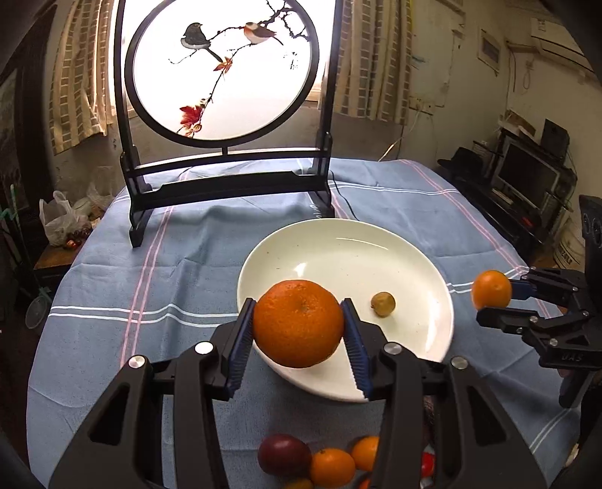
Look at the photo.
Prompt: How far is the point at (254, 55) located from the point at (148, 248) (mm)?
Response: ~337 mm.

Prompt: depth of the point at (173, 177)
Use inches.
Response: ~18.7 in.

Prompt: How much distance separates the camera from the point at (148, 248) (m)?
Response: ~0.308 m.

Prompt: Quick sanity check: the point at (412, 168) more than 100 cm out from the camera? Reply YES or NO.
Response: NO.

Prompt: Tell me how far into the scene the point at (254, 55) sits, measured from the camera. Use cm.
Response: ~25.0 cm.

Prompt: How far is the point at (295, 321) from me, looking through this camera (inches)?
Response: ~3.7 in.

